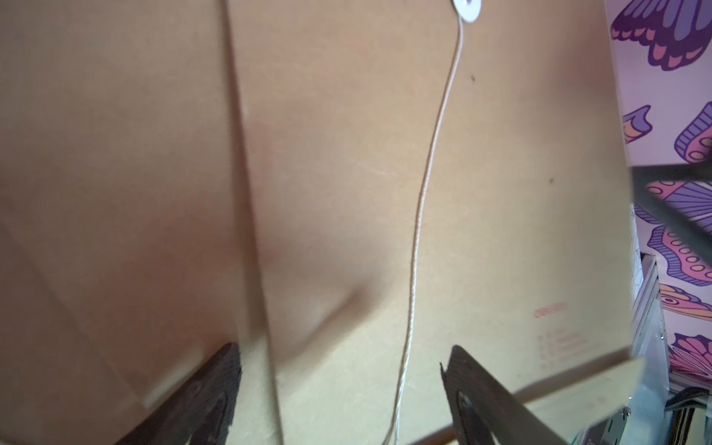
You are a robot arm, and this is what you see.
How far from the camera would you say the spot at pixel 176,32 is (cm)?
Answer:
7.7 cm
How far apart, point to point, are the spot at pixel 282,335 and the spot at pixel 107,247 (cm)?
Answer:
6.1 cm
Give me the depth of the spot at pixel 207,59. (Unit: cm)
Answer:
8.1 cm
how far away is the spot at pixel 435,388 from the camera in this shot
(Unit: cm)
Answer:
13.3 cm
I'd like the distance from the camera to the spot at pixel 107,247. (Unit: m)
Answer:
0.072 m
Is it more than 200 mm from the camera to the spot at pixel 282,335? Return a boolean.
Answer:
False
